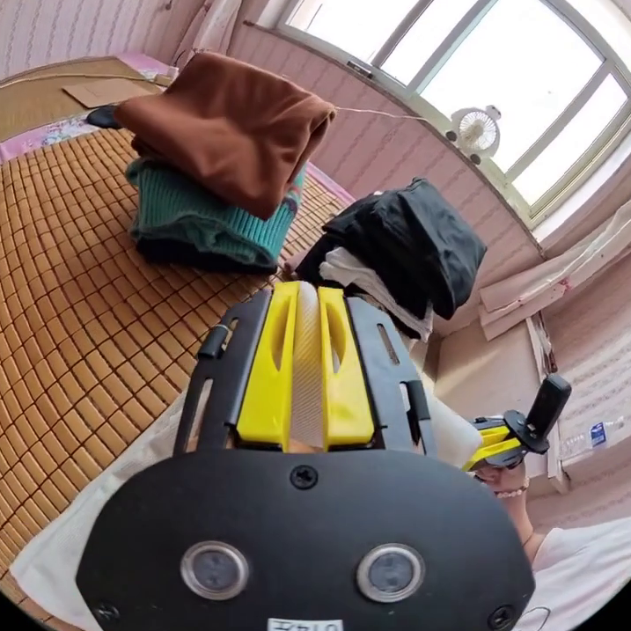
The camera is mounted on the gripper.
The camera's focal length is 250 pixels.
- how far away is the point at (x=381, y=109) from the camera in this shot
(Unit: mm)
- approximately 993 millimetres
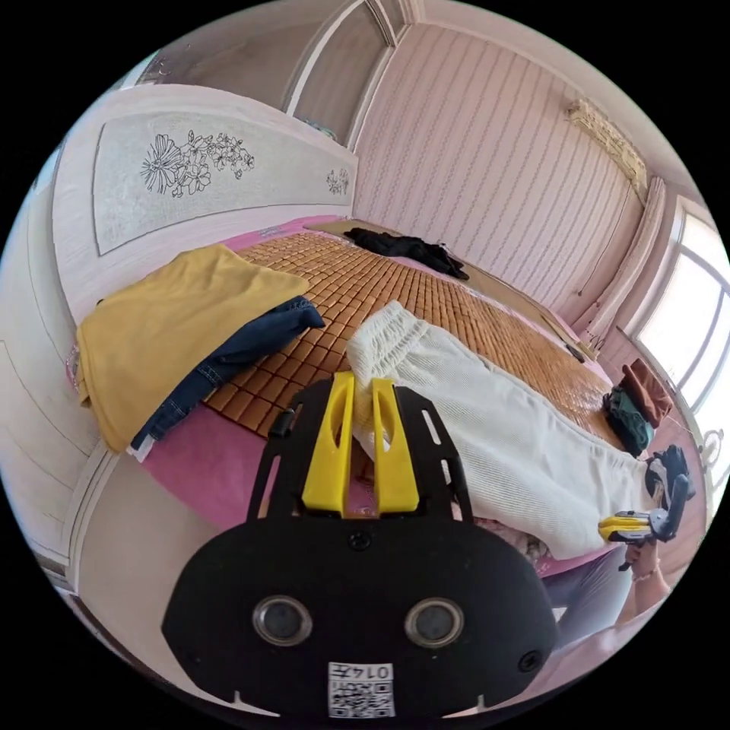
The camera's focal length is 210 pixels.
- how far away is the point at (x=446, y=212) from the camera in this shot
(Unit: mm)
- approximately 1559 millimetres
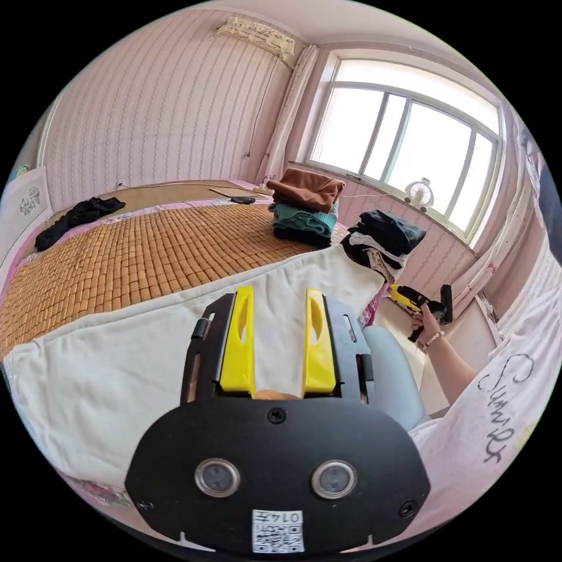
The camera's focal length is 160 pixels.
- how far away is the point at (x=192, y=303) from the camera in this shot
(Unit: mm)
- approximately 307 millimetres
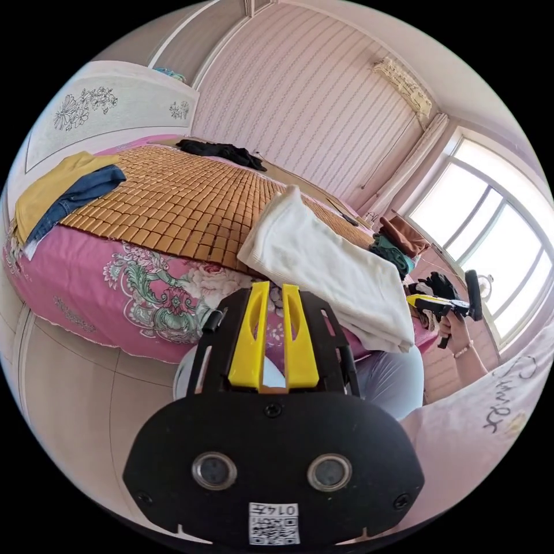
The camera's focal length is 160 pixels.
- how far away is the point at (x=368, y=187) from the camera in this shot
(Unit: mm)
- approximately 2053 millimetres
